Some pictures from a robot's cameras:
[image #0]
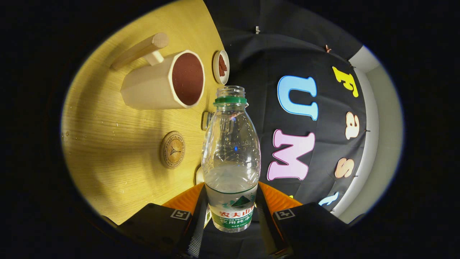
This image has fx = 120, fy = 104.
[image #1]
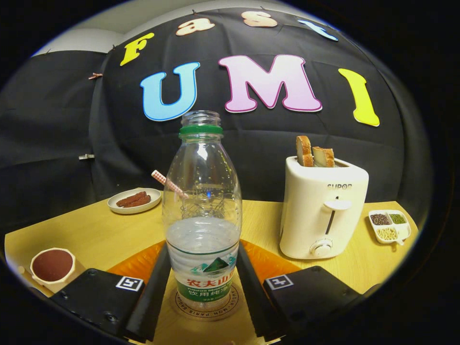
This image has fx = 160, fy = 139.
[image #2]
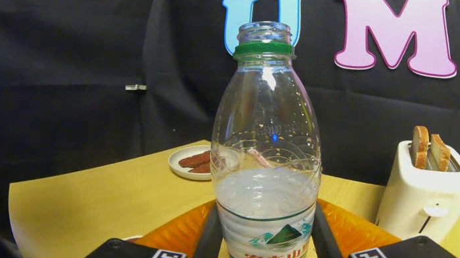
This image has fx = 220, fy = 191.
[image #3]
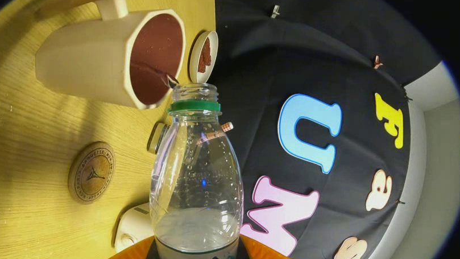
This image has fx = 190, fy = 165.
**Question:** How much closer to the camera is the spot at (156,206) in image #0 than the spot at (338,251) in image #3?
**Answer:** 54.6 cm

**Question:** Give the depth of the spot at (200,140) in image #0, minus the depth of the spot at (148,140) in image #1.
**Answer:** -27.7 cm

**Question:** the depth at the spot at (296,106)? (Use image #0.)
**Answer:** approx. 63.0 cm

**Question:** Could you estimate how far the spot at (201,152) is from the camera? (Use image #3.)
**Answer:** approx. 9.7 cm

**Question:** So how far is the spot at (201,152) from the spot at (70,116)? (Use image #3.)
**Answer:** approx. 16.5 cm

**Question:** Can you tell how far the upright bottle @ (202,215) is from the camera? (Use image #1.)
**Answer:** approx. 9.4 cm

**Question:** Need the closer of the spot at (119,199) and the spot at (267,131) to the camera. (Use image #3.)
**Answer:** the spot at (119,199)

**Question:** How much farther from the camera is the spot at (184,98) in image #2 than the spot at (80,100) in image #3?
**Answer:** 78.8 cm

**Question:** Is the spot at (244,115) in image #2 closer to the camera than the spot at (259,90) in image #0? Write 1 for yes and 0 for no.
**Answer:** 1

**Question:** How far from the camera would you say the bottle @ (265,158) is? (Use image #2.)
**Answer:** approx. 9.7 cm

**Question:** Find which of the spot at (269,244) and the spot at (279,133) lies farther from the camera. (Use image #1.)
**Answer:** the spot at (279,133)

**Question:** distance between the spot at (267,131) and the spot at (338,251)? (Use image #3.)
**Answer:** approx. 77.1 cm

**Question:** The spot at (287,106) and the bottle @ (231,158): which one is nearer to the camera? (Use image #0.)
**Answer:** the bottle @ (231,158)

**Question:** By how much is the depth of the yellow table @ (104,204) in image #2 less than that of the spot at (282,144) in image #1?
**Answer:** 10.5 cm

